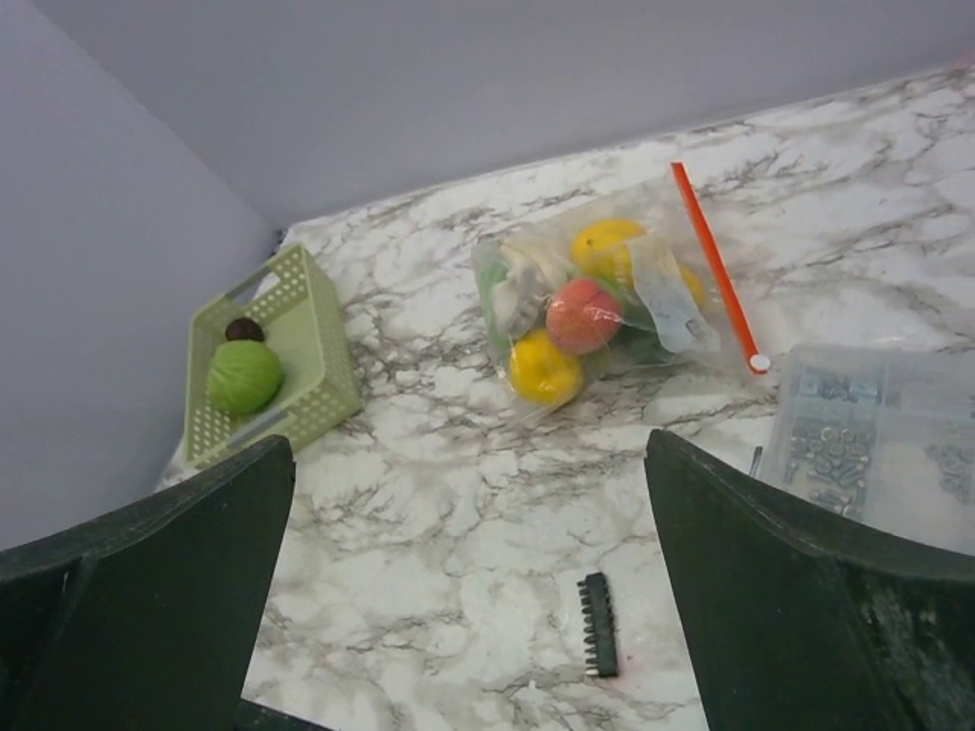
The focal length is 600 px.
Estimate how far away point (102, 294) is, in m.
0.840
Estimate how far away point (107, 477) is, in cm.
83.0
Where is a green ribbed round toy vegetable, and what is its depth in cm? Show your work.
Pixel: (244, 378)
Endpoints: (241, 419), (249, 342)
Size in pixels = sqrt((249 - 241)**2 + (419 - 342)**2) = 77 px
Physical size ~ 10.1 cm
Depth = focal length * physical size / size in pixels = 600 * 10.1 / 77 = 78.7 cm
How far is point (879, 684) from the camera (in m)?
0.062
